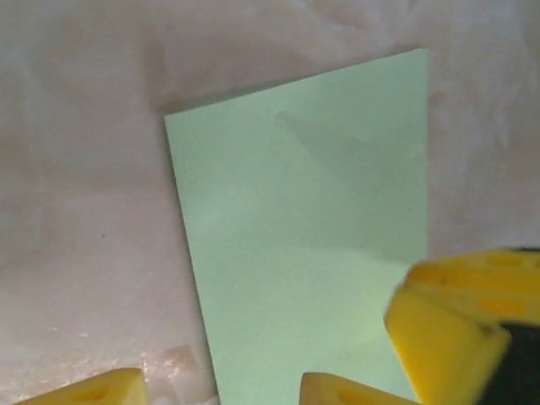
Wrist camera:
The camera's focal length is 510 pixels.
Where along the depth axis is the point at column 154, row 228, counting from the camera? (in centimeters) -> About 12.6cm.
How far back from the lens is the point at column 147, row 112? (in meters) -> 0.118m.
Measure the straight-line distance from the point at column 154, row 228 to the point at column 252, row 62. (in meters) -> Estimated: 0.050m.
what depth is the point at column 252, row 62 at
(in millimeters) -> Looks like 133mm.
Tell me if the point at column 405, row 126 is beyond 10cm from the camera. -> yes
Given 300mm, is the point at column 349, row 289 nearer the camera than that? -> yes
